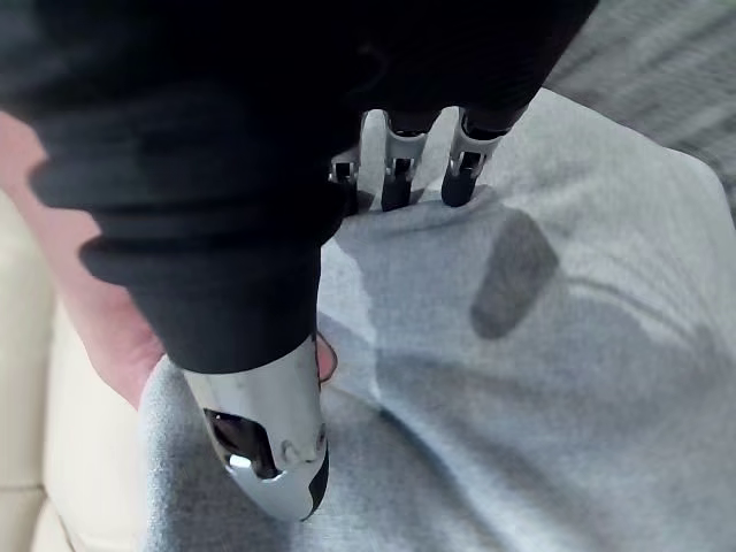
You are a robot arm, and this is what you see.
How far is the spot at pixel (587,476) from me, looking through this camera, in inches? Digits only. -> 5.8
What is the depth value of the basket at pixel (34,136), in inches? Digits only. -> no basket in view
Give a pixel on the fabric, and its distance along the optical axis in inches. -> (551,346), 6.3 inches
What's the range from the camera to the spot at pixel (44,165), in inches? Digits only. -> 1.9
